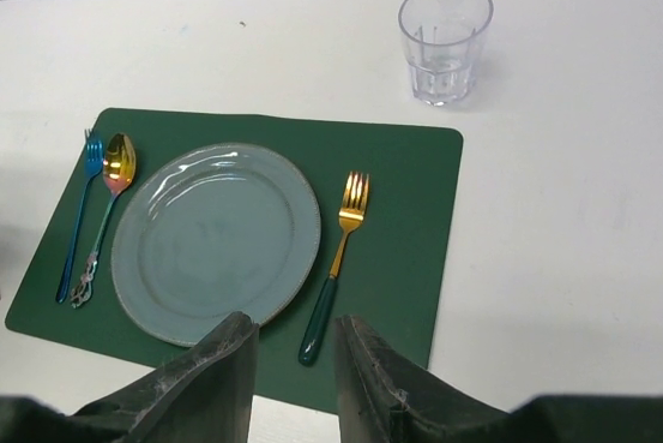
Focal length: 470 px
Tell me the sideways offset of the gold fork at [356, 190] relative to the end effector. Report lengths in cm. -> 5.6 cm right
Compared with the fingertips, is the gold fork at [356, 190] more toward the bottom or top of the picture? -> Top
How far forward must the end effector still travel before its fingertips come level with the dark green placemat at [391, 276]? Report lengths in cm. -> ~18.8 cm
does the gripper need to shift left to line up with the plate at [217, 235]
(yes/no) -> Yes
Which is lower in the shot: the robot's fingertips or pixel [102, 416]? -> Pixel [102, 416]
